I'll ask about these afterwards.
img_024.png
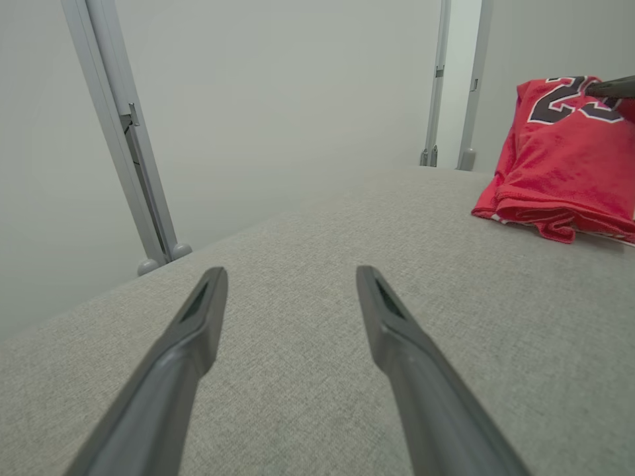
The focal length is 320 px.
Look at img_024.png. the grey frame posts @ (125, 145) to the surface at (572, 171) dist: 59.9 centimeters
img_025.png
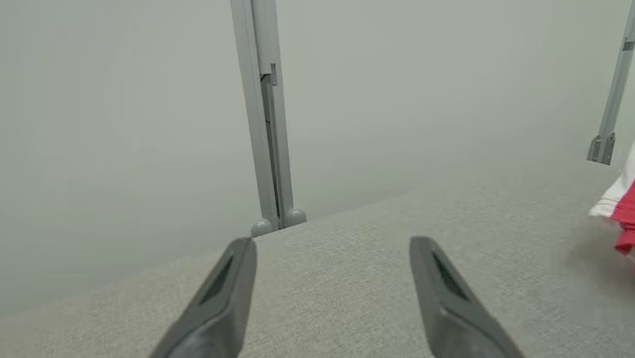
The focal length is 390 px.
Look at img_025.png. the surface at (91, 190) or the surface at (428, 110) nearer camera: The surface at (91, 190)
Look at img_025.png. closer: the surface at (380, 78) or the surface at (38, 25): The surface at (38, 25)
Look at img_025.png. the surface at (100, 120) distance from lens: 55.3 centimeters
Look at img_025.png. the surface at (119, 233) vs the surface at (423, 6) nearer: The surface at (119, 233)
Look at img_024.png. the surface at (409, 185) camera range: 48.9 centimeters
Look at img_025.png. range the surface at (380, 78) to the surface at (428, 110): 14.5 centimeters
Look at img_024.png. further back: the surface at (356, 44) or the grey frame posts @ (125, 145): The surface at (356, 44)
